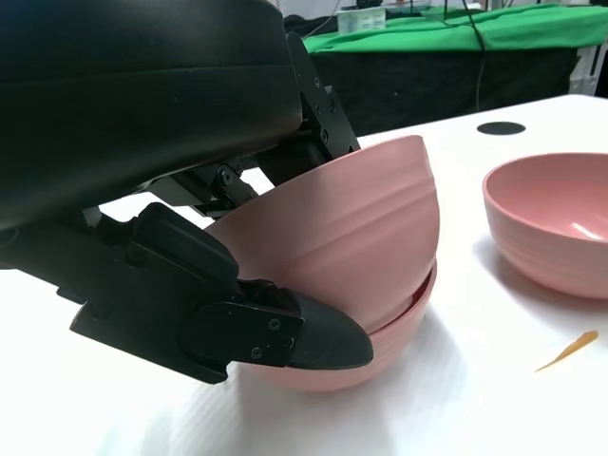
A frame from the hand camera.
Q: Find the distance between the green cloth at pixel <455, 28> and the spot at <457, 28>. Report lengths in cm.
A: 0.4
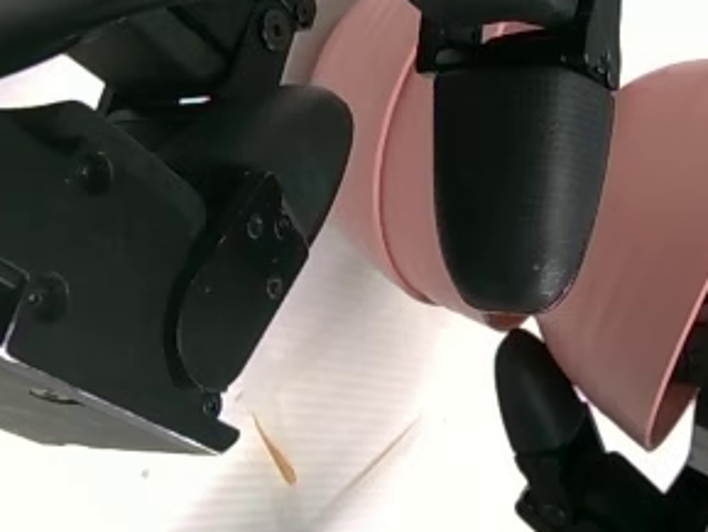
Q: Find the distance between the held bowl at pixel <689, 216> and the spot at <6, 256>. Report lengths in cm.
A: 18.6
